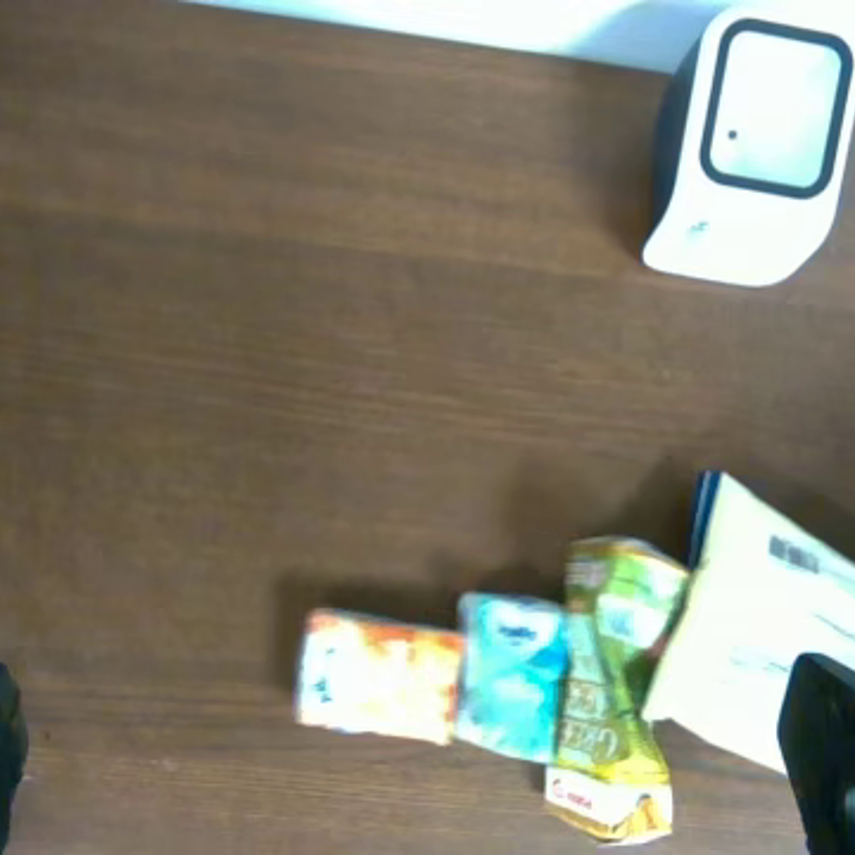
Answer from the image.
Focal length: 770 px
* **the green packet near <609, 796> approach depth from the fingertips:** 17cm.
* **the small teal packet near <514, 625> forward separation from the fingertips along the tool axis:** 22cm.
* **lateral correction for the small teal packet near <514, 625>:** 5cm right.
